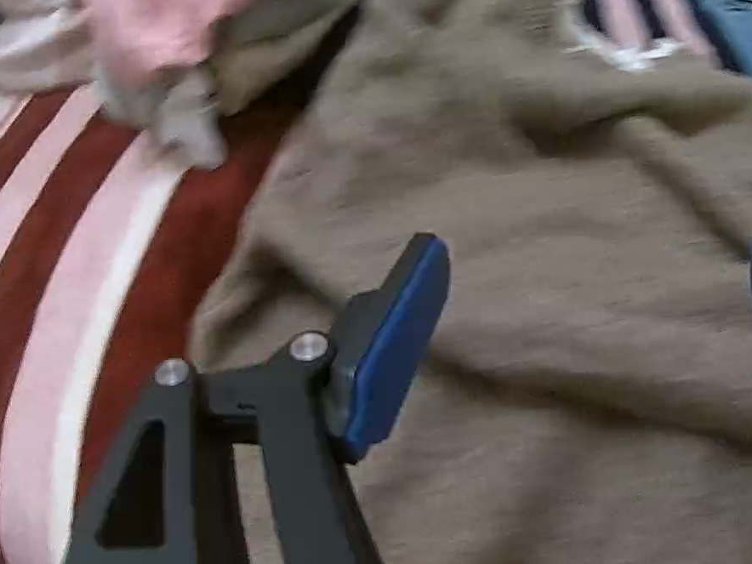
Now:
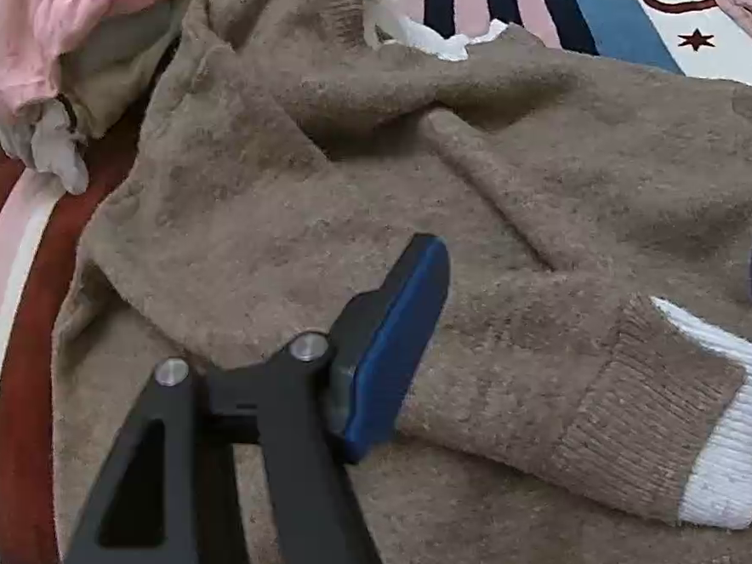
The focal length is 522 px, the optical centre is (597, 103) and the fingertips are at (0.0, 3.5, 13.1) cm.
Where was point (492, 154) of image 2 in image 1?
[694, 161]
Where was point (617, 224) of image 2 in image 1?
out of view
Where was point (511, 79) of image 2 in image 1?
[700, 94]
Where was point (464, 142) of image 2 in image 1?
[668, 148]
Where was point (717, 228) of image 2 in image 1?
out of view
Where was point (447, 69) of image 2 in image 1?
[644, 78]
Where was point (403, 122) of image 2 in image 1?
[598, 125]
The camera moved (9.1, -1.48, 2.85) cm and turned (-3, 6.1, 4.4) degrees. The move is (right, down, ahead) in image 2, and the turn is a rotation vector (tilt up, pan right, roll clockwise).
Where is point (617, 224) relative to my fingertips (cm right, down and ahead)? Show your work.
Match in image 1: out of view, so can't triangulate
Depth by eye ≈ 28.4 cm
Right of the camera = (x − centre x) × depth / focal length = (617 − 597) × 28.4 / 522 = 1.1 cm
Down from the camera = (y − centre y) × depth / focal length = (224 − 103) × 28.4 / 522 = 6.6 cm
From the fingertips = (right, down, depth) − fingertips = (1.1, 6.6, 28.4) − (0.0, 3.5, 13.1) = (1.1, 3.1, 15.3) cm
If I closed now, would that point be between the fingertips? no
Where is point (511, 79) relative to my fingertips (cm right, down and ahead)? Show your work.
Match in image 1: (700, 94)
Lens distortion: small
Corrected for the turn = (700, 94) rotated by (3, -6.1, -4.4) degrees = (641, 61)
Disparity in x = 641 − 511 = 130 px
Pixels from centre = 641 − 597 = 44 px
Depth = (focal length × move right − pixels from centre × move ahead) / disparity = (522 × 9.1 − 44 × 2.85) / 130 = (4750.2 − 125.4) / 130 = 4624.8 / 130 = 35.6 cm
Right of the camera = (x − centre x) × depth / focal length = (511 − 597) × 35.6 / 522 = -5.9 cm
Down from the camera = (y − centre y) × depth / focal length = (79 − 103) × 35.6 / 522 = -1.6 cm
From the fingertips = (right, down, depth) − fingertips = (-5.9, -1.6, 35.6) − (0.0, 3.5, 13.1) = (-5.9, -5.1, 22.5) cm
If I closed now, would that point be between the fingertips? no
